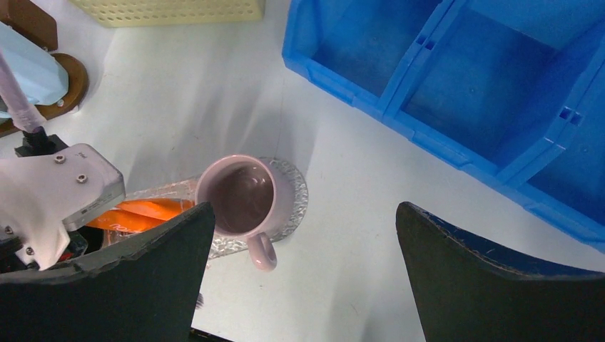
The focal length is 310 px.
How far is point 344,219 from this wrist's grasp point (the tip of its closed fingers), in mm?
256

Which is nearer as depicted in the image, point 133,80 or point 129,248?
point 129,248

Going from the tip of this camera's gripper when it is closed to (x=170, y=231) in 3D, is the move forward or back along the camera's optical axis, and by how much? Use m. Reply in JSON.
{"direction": "back", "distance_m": 0.047}

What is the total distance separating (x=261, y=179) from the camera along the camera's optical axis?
40.6 centimetres

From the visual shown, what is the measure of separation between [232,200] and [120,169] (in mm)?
187

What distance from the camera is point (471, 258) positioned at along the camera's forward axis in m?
0.082

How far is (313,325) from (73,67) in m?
0.506

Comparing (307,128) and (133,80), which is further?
(133,80)

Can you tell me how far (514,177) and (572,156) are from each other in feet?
0.429

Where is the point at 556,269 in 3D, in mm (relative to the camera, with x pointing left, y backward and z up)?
(-58, -70, -23)

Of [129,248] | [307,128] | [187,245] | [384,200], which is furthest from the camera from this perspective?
[307,128]

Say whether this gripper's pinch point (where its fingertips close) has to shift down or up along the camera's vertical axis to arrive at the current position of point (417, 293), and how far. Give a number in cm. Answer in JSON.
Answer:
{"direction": "down", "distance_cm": 3.1}

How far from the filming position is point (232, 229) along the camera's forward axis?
355 mm

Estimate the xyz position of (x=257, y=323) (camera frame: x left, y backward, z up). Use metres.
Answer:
(0.060, -0.383, -0.189)

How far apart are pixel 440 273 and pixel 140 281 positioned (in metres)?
0.091

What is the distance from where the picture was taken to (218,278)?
399 millimetres

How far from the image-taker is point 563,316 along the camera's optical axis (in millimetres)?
55

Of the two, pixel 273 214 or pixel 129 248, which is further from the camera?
pixel 273 214

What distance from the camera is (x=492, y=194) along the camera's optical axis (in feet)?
1.250

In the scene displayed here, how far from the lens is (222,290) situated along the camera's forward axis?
0.396 meters

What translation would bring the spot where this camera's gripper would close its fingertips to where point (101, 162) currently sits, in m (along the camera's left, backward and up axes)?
(0.129, -0.045, 0.023)

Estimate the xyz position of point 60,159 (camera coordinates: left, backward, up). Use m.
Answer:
(0.147, -0.183, 0.008)

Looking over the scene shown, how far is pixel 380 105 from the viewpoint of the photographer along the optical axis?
1.167 ft

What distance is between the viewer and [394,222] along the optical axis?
0.389 meters

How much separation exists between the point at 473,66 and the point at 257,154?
32.0 cm

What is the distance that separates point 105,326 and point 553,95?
1.366 ft

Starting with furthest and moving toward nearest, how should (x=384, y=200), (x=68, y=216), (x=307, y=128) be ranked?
(x=307, y=128)
(x=384, y=200)
(x=68, y=216)
